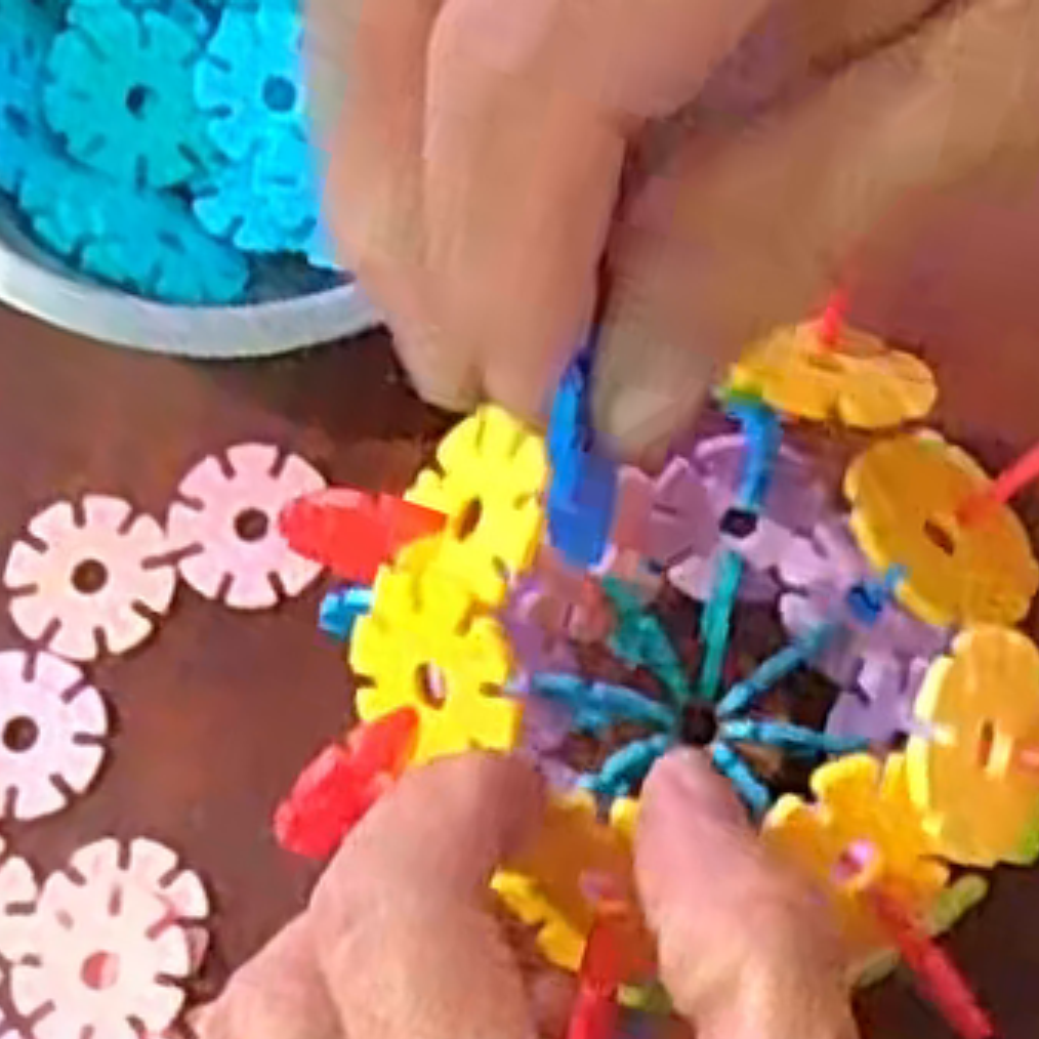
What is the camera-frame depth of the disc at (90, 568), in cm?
36.5
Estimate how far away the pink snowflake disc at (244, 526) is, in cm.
36.8
